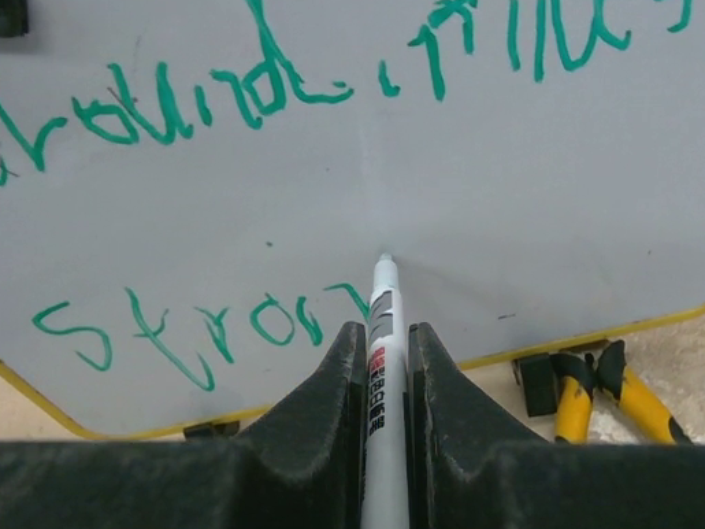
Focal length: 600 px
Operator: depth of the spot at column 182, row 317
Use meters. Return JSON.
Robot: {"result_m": 0.235}
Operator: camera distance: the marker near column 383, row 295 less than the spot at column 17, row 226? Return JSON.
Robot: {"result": true}
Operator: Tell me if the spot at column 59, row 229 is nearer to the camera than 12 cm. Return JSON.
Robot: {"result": false}
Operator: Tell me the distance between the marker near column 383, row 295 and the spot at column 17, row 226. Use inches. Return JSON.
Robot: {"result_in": 4.9}
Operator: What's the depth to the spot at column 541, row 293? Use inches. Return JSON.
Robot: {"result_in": 9.2}
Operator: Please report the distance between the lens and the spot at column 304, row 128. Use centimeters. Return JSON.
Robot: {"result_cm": 18.1}
